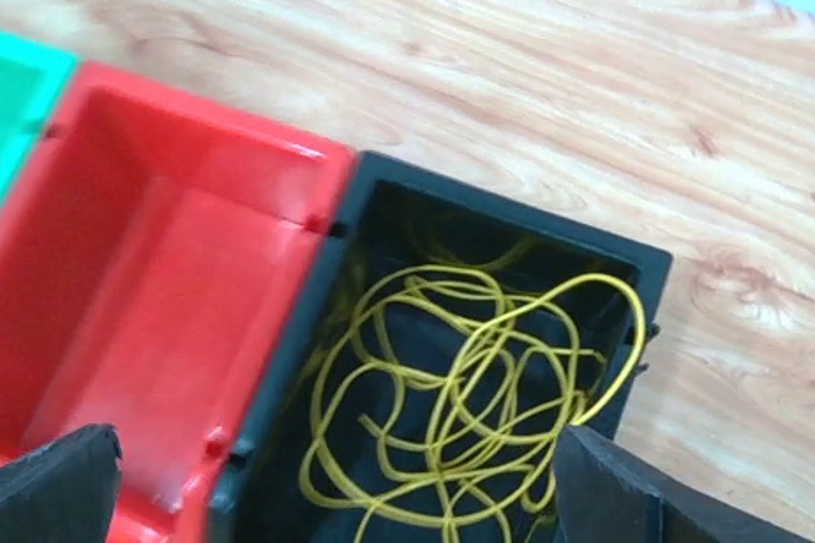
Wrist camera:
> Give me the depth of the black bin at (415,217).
30.2 centimeters
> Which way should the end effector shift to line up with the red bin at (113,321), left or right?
left
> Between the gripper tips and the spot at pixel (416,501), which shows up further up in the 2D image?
the gripper tips
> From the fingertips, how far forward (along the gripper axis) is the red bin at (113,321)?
15.5 centimeters
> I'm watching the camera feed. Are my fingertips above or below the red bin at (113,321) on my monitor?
below
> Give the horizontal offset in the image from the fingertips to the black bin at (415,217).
right: 2.6 centimeters
